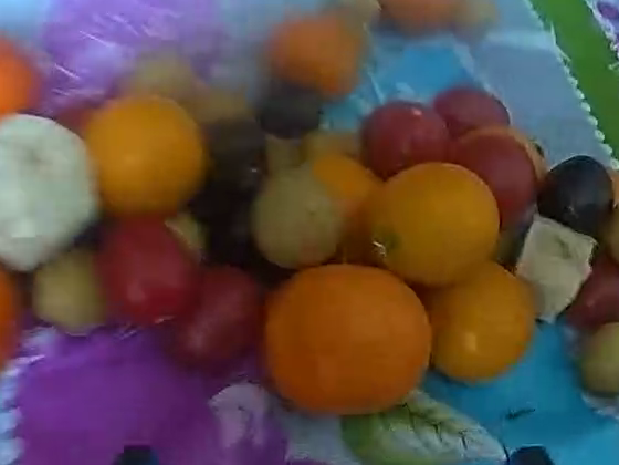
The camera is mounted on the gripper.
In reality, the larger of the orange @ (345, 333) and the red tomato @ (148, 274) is the orange.
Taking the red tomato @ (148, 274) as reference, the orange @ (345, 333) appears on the right side in the photo.
